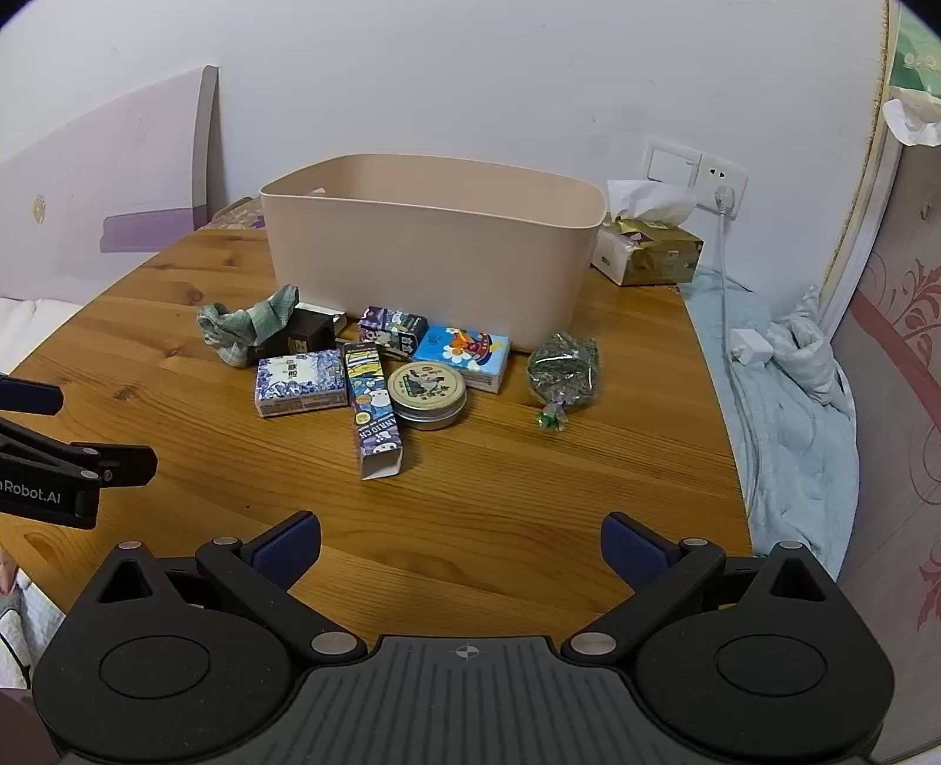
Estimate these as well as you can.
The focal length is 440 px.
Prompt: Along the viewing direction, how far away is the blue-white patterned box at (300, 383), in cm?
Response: I'd estimate 28.1 centimetres.

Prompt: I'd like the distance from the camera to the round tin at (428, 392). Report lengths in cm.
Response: About 28.5 centimetres from the camera.

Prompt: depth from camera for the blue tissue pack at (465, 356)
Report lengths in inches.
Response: Roughly 12.4 inches from the viewpoint.

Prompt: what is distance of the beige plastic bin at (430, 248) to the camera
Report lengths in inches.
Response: Somewhere near 11.7 inches.

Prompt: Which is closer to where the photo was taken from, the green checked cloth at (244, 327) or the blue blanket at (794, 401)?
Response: The green checked cloth, by the look of it.

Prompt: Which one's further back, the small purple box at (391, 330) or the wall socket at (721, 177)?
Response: The wall socket is the more distant one.

